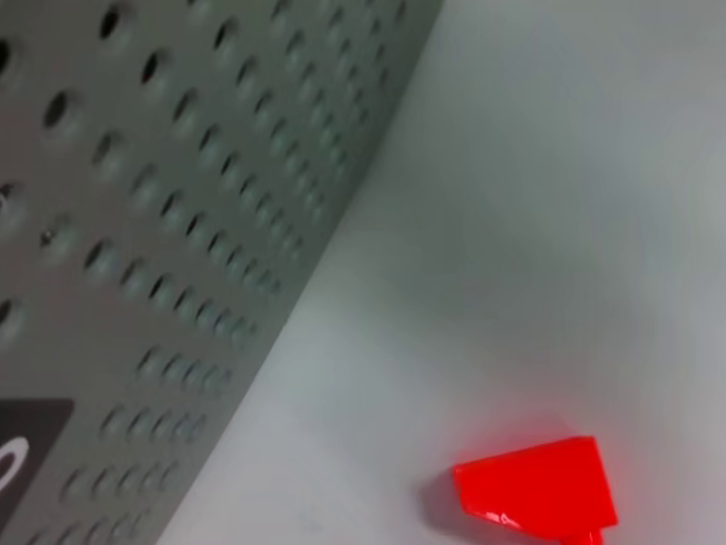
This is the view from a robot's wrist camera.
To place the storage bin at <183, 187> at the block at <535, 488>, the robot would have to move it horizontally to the right in the image.
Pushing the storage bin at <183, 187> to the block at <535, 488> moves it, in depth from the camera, farther
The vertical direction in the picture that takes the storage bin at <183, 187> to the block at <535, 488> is down.
